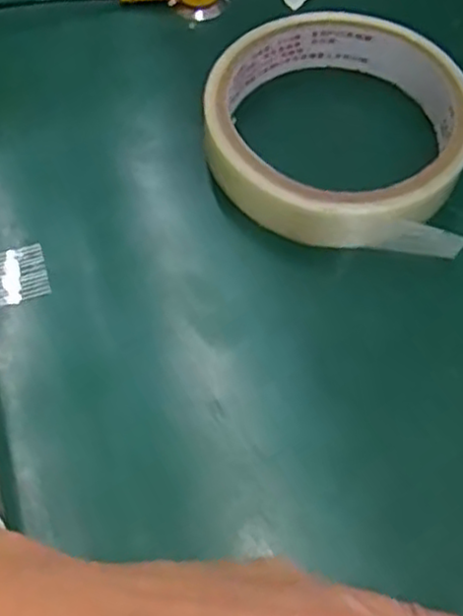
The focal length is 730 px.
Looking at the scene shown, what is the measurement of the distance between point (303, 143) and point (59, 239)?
106mm

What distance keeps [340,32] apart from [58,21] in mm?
112

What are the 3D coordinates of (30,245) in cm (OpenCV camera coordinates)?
(-6.7, -2.1, 24.2)

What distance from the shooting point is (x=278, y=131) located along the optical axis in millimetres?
286

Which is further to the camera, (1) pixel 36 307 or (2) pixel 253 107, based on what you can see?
(2) pixel 253 107

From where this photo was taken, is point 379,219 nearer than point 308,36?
Yes

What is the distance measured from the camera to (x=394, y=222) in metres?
0.237

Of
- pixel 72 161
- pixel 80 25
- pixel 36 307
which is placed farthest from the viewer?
pixel 80 25

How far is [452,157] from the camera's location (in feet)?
0.783

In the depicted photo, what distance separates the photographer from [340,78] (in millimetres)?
282

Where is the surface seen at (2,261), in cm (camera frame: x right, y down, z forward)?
(-7.4, -1.5, 23.5)

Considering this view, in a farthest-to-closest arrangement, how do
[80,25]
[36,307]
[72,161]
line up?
[80,25] → [72,161] → [36,307]

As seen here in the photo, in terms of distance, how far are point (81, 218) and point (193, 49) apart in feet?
0.299

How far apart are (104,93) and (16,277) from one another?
0.082 metres

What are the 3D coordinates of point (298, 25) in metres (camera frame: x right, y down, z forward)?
(0.025, -0.105, 0.267)

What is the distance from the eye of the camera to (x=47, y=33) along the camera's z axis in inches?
11.06

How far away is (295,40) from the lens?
0.270m

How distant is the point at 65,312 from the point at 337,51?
0.469 feet

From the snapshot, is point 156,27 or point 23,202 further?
point 156,27

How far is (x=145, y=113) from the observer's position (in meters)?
0.270

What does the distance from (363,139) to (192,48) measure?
7.8 centimetres

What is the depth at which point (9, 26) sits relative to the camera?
28.2 centimetres

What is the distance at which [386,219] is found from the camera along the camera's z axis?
23.6cm
